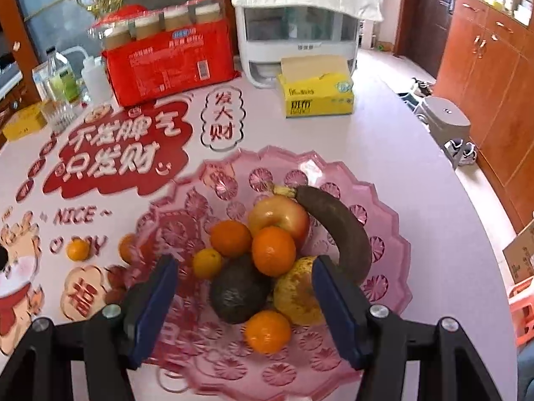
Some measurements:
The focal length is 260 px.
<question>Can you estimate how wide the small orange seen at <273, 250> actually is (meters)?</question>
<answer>0.039 m</answer>
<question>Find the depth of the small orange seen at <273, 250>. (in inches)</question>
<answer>8.6 in</answer>
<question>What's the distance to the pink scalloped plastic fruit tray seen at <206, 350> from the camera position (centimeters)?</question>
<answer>19.7 cm</answer>
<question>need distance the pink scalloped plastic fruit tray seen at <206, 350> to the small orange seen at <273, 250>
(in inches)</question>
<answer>4.3 in</answer>
